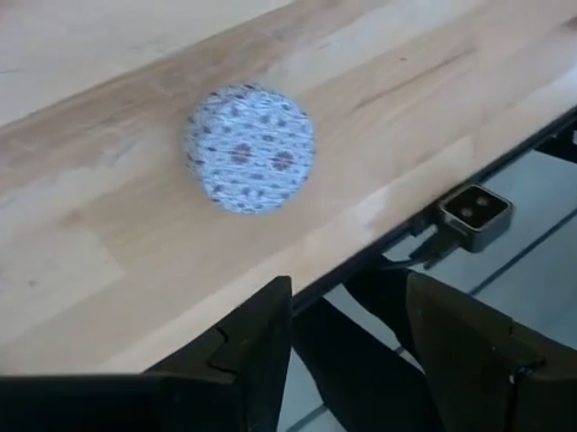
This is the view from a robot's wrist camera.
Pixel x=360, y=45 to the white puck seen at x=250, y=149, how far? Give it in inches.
4.4 in
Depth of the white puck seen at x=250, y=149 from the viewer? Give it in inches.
7.0 in
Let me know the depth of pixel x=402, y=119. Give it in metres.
0.276 m
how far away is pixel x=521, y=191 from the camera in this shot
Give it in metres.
2.110 m
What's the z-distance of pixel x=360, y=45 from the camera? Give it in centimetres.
23.4 cm
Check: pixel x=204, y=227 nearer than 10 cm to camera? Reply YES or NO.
NO
